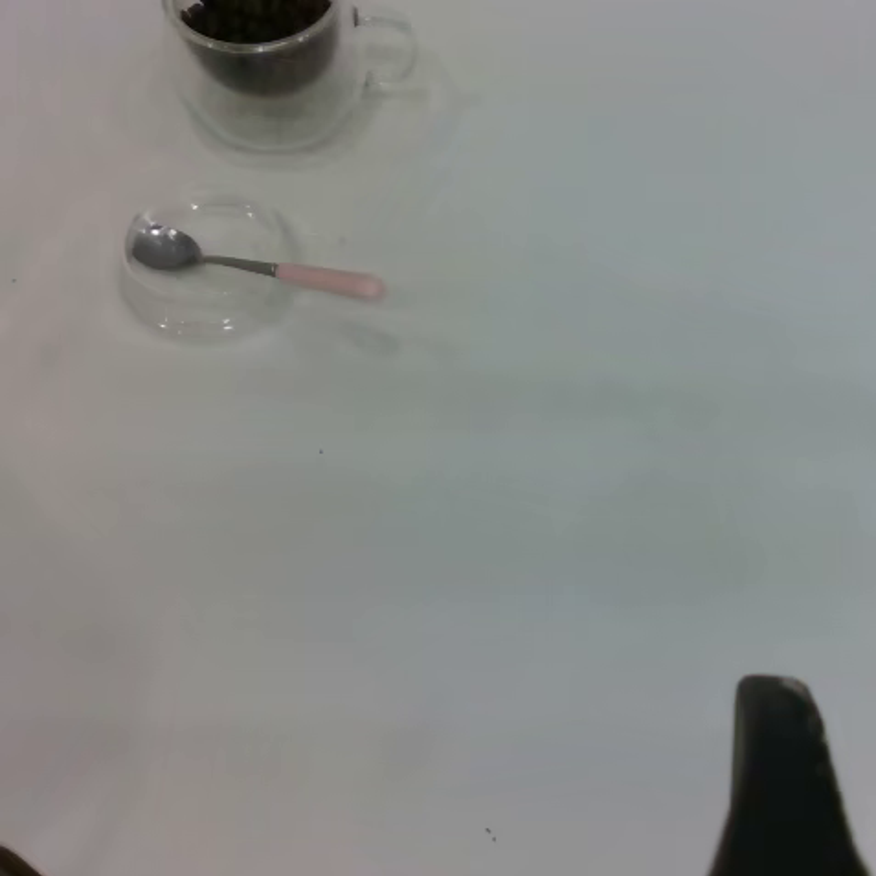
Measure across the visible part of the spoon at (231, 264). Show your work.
Physical size ≈ 12.0 cm
Opposite edges: (135, 241), (374, 299)
Size in the image = √((374 − 135)² + (299 − 241)²) = 246 px
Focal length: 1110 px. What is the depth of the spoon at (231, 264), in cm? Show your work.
Depth = focal length × physical size ÷ size in the image = 1110 × 12.0 ÷ 246 = 54.1 cm
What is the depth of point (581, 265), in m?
0.571
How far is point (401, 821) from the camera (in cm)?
43.7
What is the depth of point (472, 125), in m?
0.612
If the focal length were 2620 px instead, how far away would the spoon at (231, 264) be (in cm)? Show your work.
Depth = focal length × physical size ÷ size in the image = 2620 × 12.0 ÷ 246 = 127.8 cm
